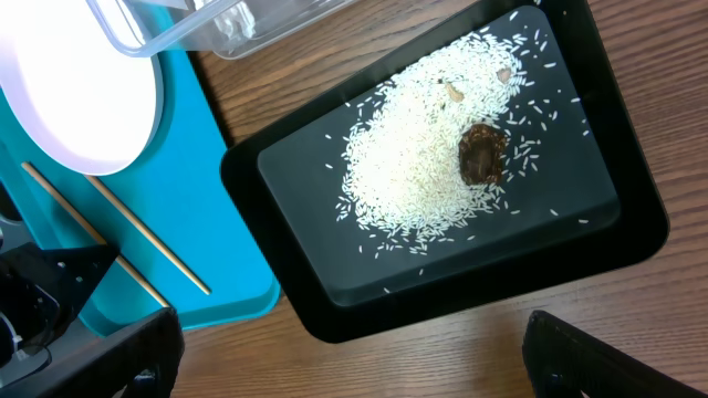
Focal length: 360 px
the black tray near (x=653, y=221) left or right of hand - Right
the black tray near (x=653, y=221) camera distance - 22.3 cm
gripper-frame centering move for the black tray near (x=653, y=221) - 18.9 cm to the right, then 3.5 cm down
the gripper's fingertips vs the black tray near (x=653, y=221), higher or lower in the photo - Lower
